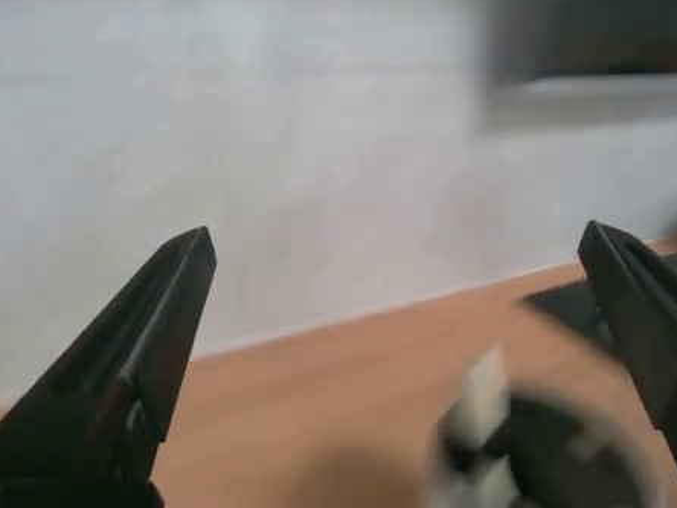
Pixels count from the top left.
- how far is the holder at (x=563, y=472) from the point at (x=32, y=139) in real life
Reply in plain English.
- ~590 mm
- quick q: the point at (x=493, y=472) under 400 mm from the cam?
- Yes.
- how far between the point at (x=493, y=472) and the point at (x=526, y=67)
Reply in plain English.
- Approximately 681 mm.
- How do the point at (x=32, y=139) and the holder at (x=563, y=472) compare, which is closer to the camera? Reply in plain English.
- The holder at (x=563, y=472), it seems.
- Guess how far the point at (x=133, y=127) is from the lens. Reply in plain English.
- I'd estimate 583 mm.
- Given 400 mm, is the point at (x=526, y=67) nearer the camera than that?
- No.
